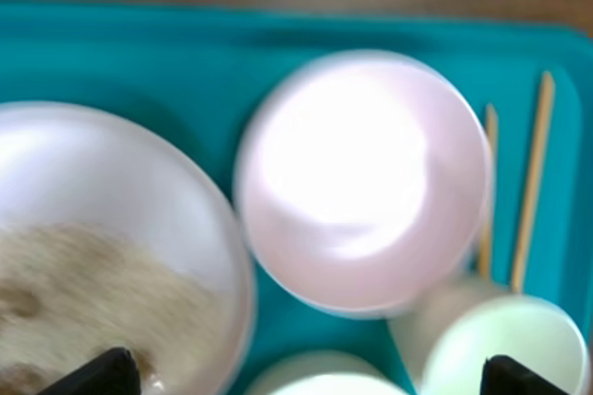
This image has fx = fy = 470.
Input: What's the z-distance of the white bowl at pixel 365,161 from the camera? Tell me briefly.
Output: Roughly 25.4 centimeters from the viewpoint.
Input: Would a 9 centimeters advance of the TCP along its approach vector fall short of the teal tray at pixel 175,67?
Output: Yes
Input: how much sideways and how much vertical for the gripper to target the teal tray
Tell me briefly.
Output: You'd go 6.7 centimeters left and 3.2 centimeters up.
